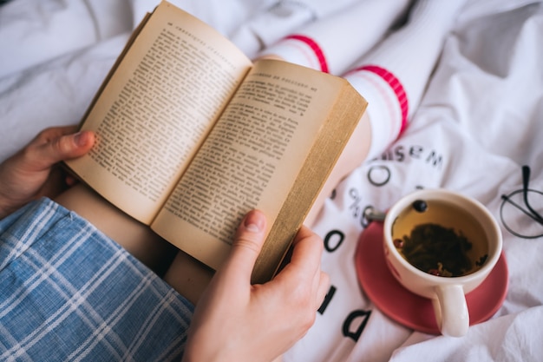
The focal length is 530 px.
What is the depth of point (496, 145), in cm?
57.2
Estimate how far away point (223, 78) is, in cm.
46.9
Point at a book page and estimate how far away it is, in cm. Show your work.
Position in the image: (247, 157)
Opposite edges: (179, 247), (313, 70)
Span in pixels = √((313 - 179)² + (247 - 70)²) = 222 px
Actual span ≈ 17.7 cm
Depth = focal length · actual span / span in pixels = 530 · 17.7 / 222 = 42.3 cm
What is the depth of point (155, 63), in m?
0.47
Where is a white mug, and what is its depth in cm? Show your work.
Position in the image: (439, 240)
Opposite edges: (425, 189), (463, 333)
Span in pixels = √((463 - 425)² + (333 - 189)²) = 149 px
Actual span ≈ 12.9 cm
Depth = focal length · actual span / span in pixels = 530 · 12.9 / 149 = 45.9 cm
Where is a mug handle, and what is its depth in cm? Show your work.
Position in the image: (451, 310)
Opposite edges: (446, 286), (456, 336)
Span in pixels = √((456 - 446)² + (336 - 286)²) = 51 px
Actual span ≈ 3.9 cm
Depth = focal length · actual span / span in pixels = 530 · 3.9 / 51 = 40.5 cm
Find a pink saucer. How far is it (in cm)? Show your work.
Position in the image: (410, 301)
Opposite edges: (356, 272), (497, 308)
Span in pixels = √((497 - 356)² + (308 - 272)²) = 146 px
Actual span ≈ 12.9 cm
Depth = focal length · actual span / span in pixels = 530 · 12.9 / 146 = 46.8 cm
